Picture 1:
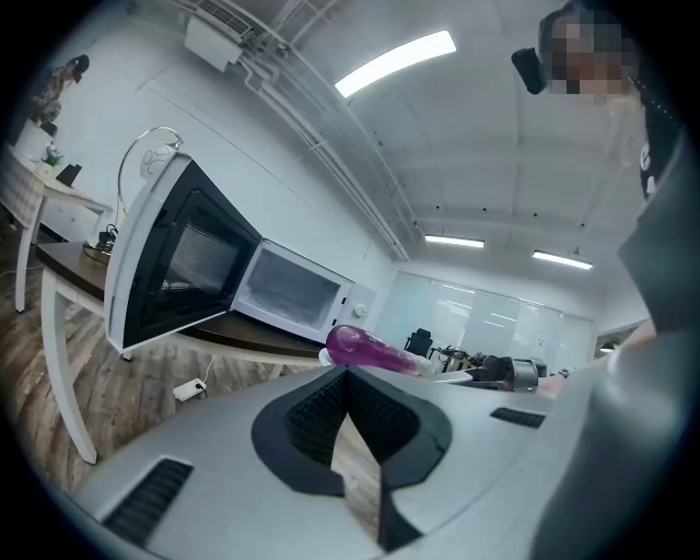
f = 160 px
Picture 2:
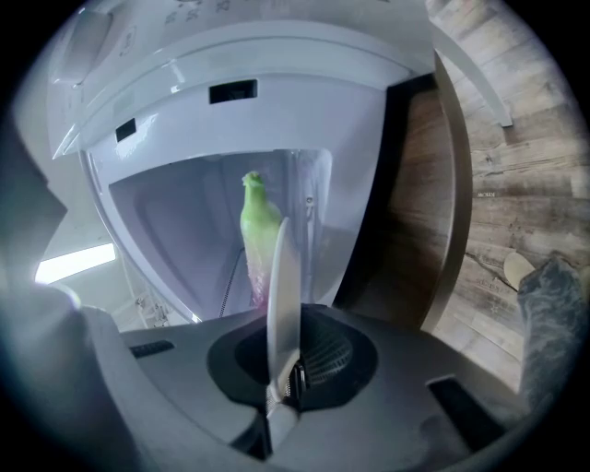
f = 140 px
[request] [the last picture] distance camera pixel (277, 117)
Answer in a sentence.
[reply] It's 0.06 m away.
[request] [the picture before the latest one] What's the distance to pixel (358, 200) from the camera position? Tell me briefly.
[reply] Close to 2.92 m.
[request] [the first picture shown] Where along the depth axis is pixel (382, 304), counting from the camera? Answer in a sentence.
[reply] It's roughly 4.54 m from the lens.
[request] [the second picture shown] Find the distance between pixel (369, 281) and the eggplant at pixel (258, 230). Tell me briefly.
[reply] Around 0.10 m.
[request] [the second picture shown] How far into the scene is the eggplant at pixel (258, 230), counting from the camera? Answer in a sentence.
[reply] It's 0.10 m away.
